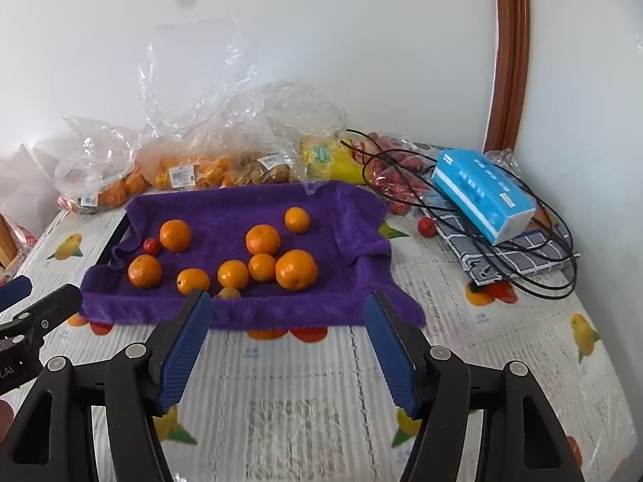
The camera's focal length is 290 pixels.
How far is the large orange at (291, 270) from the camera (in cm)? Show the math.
Real size ≈ 4.3 cm
Edges: (275, 270), (317, 270)
Apparent size = 317 - 275 = 42 px
Distance from the camera = focal length * real size / apparent size = 290 * 4.3 / 42 = 29.7 cm
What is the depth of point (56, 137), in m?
0.54
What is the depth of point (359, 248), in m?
0.30
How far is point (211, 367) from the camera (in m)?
0.24
